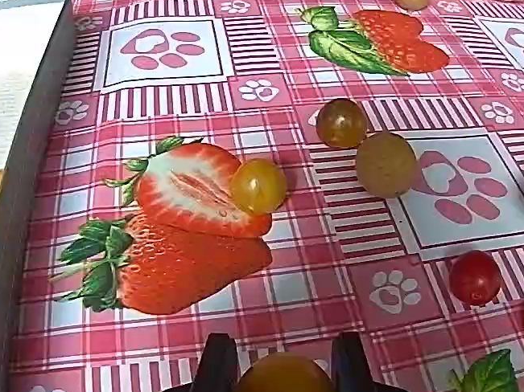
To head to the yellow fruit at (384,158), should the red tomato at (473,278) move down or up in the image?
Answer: up
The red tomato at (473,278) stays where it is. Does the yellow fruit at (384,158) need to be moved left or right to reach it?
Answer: right
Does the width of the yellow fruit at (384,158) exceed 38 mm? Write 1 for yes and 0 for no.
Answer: 0
